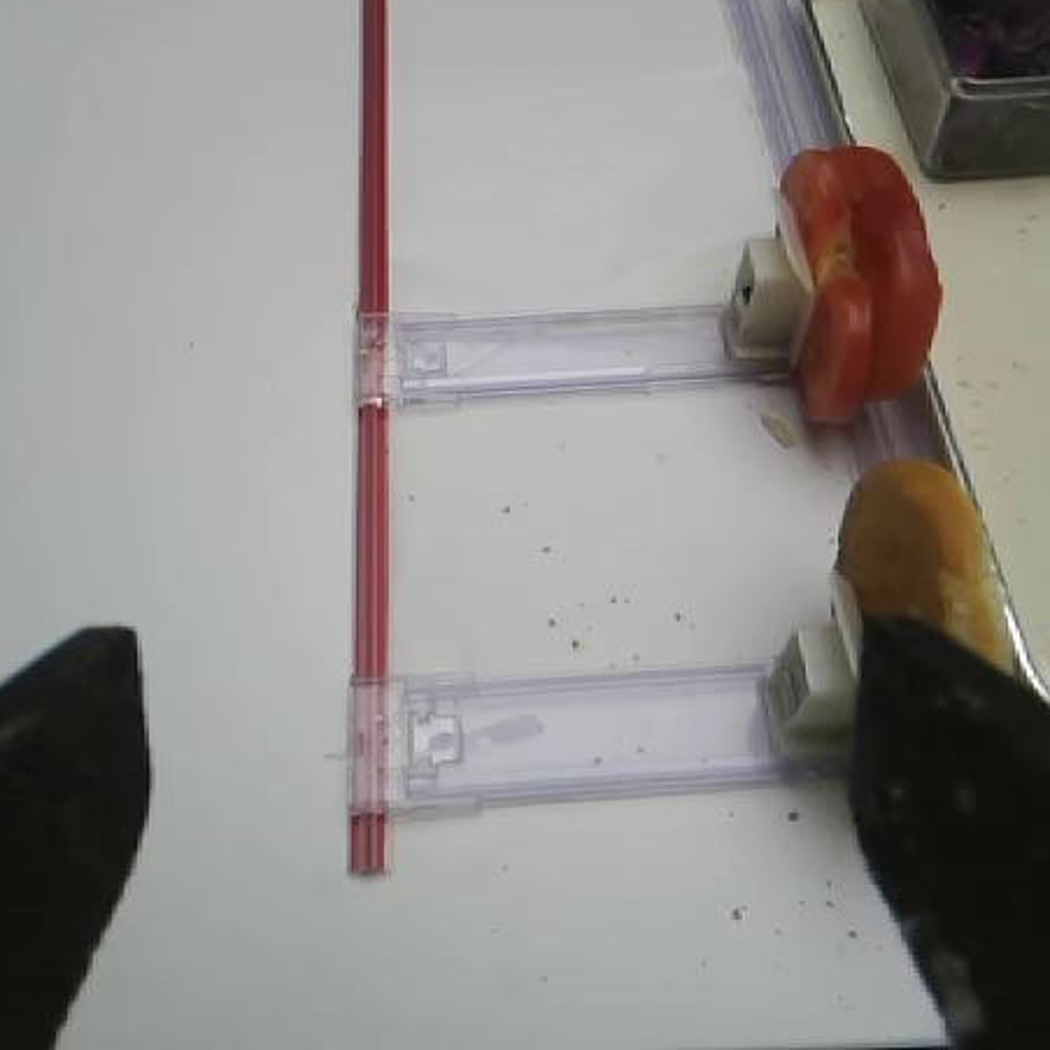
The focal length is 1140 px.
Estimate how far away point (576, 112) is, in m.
0.474
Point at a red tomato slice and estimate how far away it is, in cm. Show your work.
Pixel: (834, 362)
Edge pixels: (834, 278), (834, 422)
Span in pixels = 422 − 278 = 144 px
Actual span ≈ 4.5 cm
Depth = focal length × actual span ÷ span in pixels = 1140 × 4.5 ÷ 144 = 35.6 cm
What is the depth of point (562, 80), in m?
0.485
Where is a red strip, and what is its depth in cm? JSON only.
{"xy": [369, 827], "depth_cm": 31.8}
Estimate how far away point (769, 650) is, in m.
0.345
